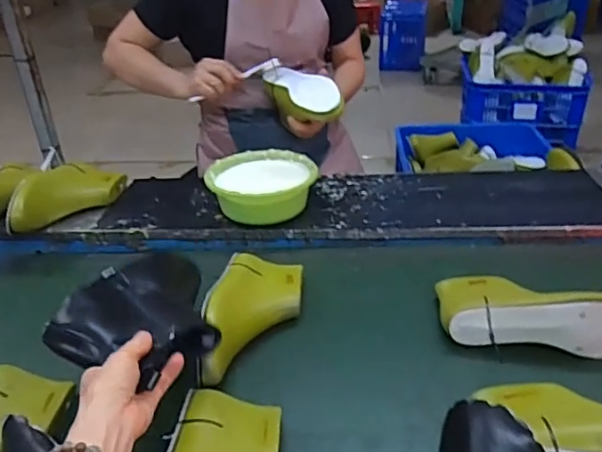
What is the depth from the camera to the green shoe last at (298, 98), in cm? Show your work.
Opposite edges: (265, 86), (343, 103)
Actual span across the view ≈ 14.7 cm
Span in pixels = √((343 - 265)² + (103 - 86)²) = 80 px
Focal length ≈ 570 px
Depth = focal length · actual span / span in pixels = 570 · 14.7 / 80 = 104.7 cm
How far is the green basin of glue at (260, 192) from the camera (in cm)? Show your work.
Opposite edges: (204, 184), (318, 174)
Actual span across the view ≈ 20.4 cm
Span in pixels = √((318 - 204)² + (184 - 174)²) = 114 px
Depth = focal length · actual span / span in pixels = 570 · 20.4 / 114 = 102.0 cm
